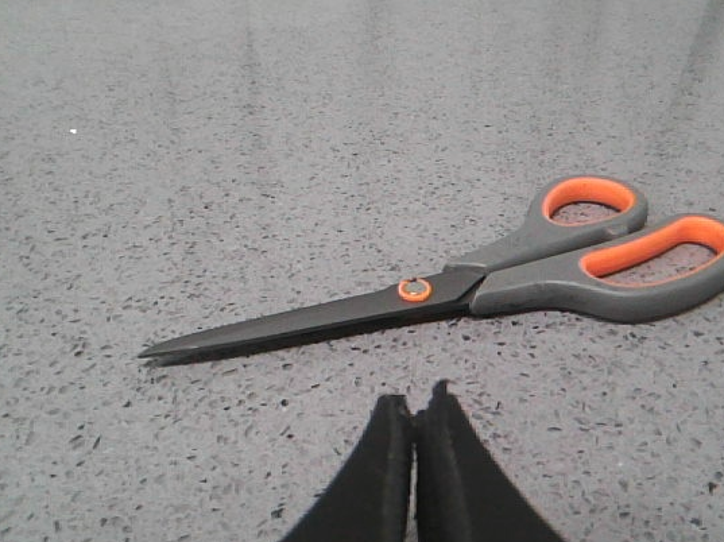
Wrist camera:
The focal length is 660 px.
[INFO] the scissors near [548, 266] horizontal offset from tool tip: right: 1.7 inches
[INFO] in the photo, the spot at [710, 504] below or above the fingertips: below
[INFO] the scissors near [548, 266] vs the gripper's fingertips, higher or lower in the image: higher
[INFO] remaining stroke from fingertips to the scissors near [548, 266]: 4.1 inches
